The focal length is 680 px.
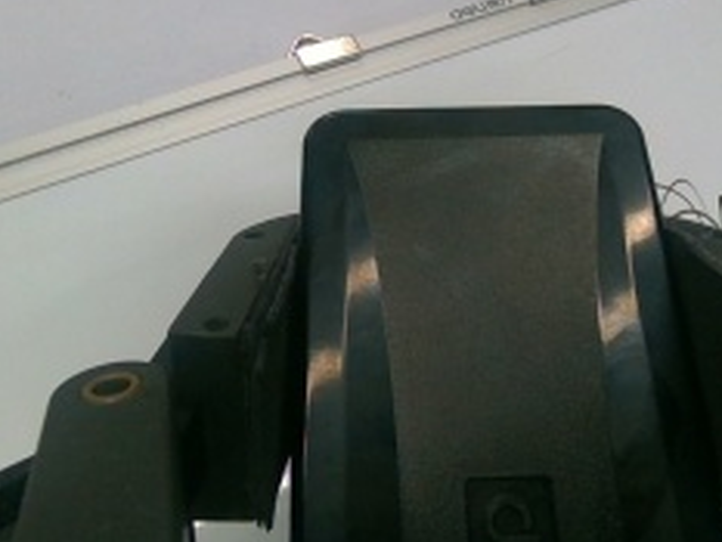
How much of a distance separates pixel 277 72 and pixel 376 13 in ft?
0.164

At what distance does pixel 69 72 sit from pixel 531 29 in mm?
145

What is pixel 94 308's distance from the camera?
16.7cm

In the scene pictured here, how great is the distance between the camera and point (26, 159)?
18.5 cm

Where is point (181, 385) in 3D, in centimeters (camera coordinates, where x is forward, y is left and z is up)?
(7.1, 1.8, -1.2)

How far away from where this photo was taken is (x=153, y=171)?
18.5cm

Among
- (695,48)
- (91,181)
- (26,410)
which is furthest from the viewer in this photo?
(695,48)

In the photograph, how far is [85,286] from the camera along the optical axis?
0.170m

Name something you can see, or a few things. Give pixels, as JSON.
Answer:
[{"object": "black whiteboard eraser", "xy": [478, 351]}]

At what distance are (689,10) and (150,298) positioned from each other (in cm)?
19.4

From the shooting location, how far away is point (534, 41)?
20.8cm

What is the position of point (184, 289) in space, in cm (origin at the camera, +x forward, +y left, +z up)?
(16.9, 4.3, -0.5)

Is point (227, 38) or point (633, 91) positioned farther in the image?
point (227, 38)

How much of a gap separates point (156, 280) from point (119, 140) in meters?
0.044

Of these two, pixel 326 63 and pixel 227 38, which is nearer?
pixel 326 63

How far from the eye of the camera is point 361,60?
0.201 metres

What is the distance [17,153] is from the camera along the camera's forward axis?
0.184m

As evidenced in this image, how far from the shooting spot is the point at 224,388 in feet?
0.230
